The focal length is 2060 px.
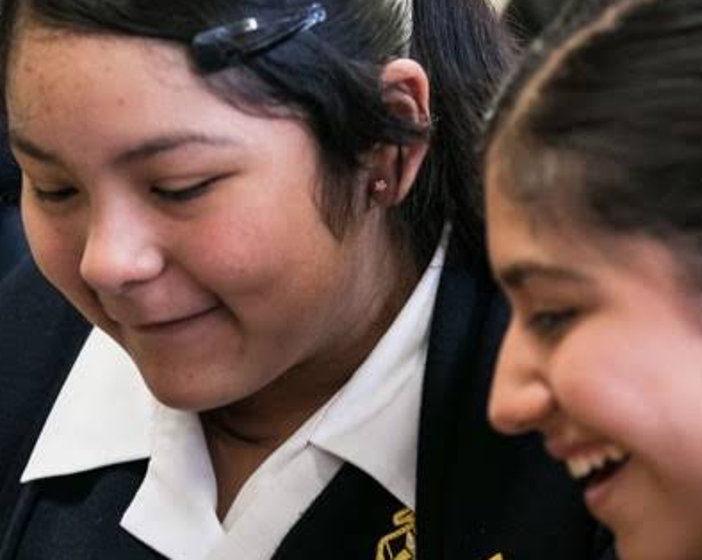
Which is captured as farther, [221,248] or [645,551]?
[221,248]

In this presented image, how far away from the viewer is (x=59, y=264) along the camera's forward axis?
1310 mm

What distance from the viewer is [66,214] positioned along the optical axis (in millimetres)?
1288

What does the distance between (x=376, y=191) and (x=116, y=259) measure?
0.62 ft

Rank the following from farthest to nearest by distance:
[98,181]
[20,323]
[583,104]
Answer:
1. [20,323]
2. [98,181]
3. [583,104]

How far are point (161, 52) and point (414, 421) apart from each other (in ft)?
0.95

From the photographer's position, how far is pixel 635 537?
1.04 metres

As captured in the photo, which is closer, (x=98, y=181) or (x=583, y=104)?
(x=583, y=104)

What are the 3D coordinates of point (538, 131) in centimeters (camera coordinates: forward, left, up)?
(103, -9, 7)

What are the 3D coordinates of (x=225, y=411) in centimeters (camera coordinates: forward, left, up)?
(141, 9, -9)

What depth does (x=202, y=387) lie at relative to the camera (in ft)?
4.29

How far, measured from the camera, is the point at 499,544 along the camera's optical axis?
1.22 metres

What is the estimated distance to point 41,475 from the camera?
4.56 ft

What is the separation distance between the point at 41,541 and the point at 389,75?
0.39 m

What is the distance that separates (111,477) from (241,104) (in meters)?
0.30

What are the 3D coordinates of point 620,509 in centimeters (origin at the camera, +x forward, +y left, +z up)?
(104, -14, -12)

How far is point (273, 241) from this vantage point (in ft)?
4.11

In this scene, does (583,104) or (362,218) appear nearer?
(583,104)

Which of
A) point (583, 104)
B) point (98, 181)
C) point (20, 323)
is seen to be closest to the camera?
point (583, 104)

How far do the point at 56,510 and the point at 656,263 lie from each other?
57cm

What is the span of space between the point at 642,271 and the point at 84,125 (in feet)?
1.31

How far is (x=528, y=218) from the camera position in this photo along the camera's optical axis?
1.02m

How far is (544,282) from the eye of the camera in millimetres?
1008
